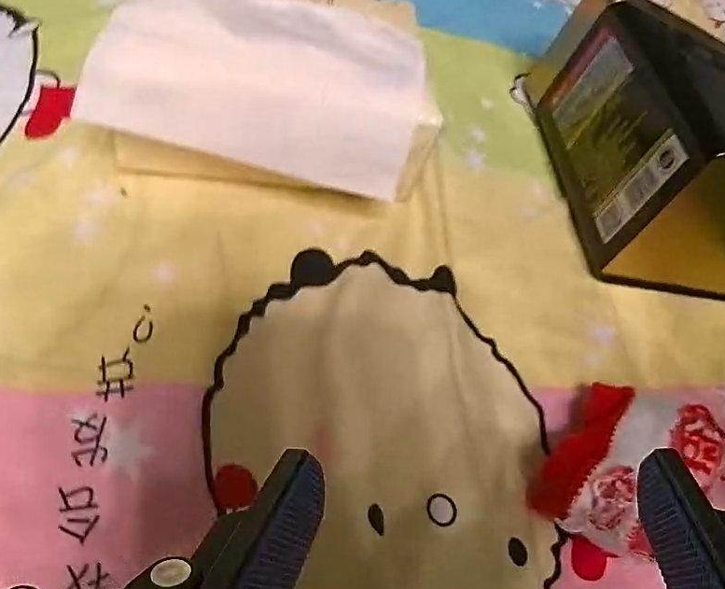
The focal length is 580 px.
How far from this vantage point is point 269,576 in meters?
0.085

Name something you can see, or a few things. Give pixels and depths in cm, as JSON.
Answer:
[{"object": "white tissue pack", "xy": [257, 90], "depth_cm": 17.6}]

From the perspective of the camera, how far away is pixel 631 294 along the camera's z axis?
24.9cm

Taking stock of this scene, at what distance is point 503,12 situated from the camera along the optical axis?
37.4 cm

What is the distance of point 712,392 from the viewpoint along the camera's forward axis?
22.9 cm

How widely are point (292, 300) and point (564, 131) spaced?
0.567ft

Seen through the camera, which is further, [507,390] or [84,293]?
[507,390]

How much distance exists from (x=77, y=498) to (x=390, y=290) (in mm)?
126

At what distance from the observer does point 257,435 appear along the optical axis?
0.162 m

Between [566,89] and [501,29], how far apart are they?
113mm

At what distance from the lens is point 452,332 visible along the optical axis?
204mm

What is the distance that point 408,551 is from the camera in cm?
15.2

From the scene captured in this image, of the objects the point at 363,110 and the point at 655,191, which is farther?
the point at 655,191

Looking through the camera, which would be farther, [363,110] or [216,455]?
[363,110]

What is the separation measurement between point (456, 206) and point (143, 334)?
14.0 centimetres

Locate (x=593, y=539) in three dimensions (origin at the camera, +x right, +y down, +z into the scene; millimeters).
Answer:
(67, 75, 151)

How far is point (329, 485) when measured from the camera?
0.158 metres

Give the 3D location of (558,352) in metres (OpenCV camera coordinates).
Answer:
(0.077, 0.023, 0.216)
